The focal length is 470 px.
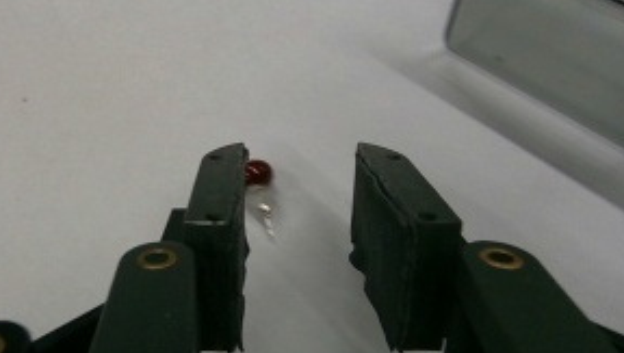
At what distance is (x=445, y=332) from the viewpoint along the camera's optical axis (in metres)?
0.078

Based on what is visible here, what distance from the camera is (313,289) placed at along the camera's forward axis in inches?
4.68

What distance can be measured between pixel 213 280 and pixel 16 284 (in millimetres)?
77

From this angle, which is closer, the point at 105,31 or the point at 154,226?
the point at 154,226

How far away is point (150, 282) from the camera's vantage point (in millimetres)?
62

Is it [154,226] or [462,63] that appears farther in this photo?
[462,63]

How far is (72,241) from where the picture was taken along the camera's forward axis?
123 millimetres

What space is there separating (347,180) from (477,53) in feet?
0.176

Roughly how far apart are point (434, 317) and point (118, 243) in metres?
0.084

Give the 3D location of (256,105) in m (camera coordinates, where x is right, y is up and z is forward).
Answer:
(-0.018, 0.023, 0.147)

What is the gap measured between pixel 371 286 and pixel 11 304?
9.0cm

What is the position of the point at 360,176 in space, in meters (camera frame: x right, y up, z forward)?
(0.009, 0.000, 0.094)

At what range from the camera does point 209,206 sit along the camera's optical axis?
7.5 cm

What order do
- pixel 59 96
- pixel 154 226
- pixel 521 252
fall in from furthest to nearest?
1. pixel 59 96
2. pixel 154 226
3. pixel 521 252

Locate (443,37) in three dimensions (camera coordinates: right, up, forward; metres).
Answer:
(0.044, 0.047, 0.162)

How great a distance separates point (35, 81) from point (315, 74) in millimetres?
96

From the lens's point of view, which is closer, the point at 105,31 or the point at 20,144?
the point at 20,144

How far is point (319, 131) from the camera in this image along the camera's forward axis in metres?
0.142

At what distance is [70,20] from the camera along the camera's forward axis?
165 mm

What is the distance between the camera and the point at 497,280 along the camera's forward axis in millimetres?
67

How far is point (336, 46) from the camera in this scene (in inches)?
6.28

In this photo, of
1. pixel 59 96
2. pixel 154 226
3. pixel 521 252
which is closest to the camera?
pixel 521 252

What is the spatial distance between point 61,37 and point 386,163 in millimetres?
135
